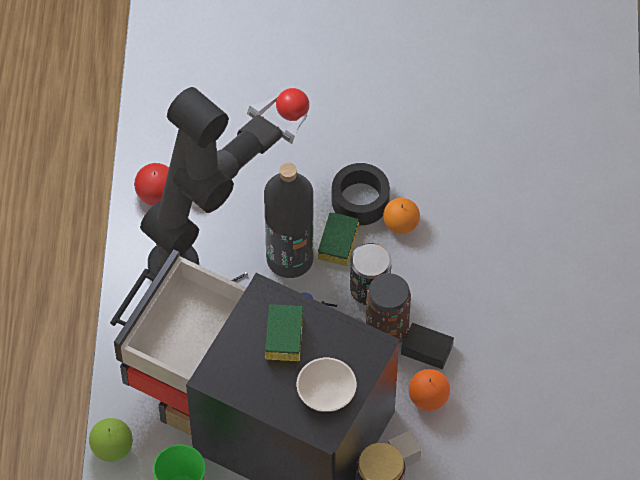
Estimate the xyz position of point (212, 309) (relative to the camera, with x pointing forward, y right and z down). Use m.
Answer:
(4.271, -0.188, 0.121)

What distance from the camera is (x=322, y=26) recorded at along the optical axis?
4.795m

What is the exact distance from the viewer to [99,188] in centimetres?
536.0

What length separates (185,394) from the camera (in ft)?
14.053

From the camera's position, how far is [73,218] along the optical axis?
5.322 metres

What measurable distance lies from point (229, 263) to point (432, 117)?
500mm

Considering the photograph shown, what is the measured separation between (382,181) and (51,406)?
0.974 metres

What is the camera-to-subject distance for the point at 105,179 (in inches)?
211.48

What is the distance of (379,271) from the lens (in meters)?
4.396

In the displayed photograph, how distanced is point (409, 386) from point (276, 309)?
34.9 cm

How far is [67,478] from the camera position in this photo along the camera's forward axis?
5.015m

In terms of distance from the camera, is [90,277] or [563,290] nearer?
[563,290]

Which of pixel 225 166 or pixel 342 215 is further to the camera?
pixel 342 215

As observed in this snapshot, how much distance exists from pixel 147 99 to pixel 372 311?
2.242 ft

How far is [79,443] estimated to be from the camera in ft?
16.582

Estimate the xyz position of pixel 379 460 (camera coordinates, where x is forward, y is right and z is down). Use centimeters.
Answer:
(421.0, 10.2, 37.9)
